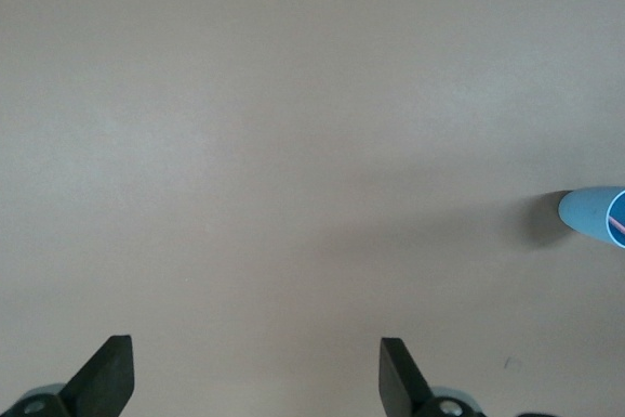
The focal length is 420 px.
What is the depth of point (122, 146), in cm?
58.5
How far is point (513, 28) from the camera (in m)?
0.58
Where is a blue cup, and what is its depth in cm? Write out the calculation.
Location: (595, 216)
Edges: (590, 187), (590, 236)
Size in the image = 236 - 187 = 49 px
Actual size ≈ 6.6 cm
Depth = focal length * actual size / size in the image = 420 * 6.6 / 49 = 56.6 cm
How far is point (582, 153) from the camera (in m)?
0.60
